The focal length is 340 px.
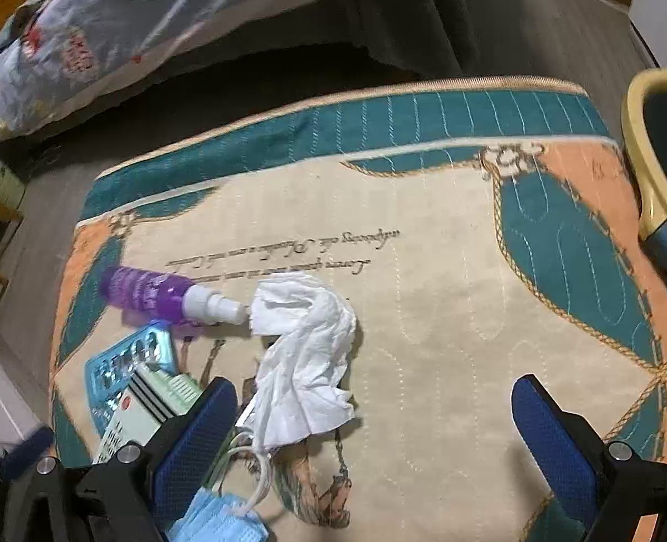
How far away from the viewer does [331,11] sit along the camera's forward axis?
366mm

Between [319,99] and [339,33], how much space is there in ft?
0.803

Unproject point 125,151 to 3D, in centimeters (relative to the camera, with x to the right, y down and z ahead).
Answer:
(-56.0, -31.7, 75.2)

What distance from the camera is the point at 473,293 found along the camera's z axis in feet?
0.564

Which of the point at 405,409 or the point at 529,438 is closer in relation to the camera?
the point at 529,438

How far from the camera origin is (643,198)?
0.140m

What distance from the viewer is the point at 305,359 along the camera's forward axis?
166mm

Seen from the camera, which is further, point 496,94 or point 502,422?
point 496,94

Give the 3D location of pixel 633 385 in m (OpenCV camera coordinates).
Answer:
(0.158, 0.060, 0.123)

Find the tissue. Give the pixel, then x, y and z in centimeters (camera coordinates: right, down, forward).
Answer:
(306, 363), at (-1.4, 4.6, 16.5)

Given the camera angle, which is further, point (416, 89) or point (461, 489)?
point (416, 89)

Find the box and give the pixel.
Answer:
[139,408]

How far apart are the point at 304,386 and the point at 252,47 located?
1.786 ft

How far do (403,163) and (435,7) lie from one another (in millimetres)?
313

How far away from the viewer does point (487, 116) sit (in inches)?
8.23

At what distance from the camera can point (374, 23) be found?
0.359 m

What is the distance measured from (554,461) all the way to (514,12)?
3.298 ft

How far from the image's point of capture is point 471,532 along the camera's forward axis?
12.4 cm

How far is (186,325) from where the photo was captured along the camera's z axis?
217 millimetres

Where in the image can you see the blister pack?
(128, 363)
